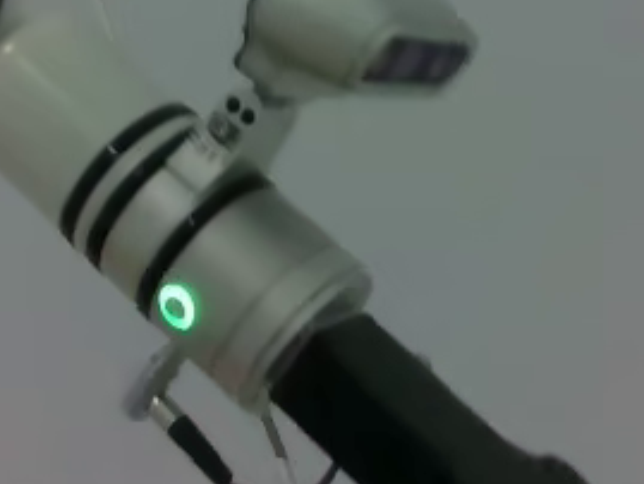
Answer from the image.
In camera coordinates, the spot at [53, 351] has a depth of 0.78m.
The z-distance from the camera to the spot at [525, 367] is 0.83m.
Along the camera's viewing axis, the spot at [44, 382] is 0.78m out.
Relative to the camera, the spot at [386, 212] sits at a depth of 0.81m.
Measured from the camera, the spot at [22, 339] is 0.78m away.
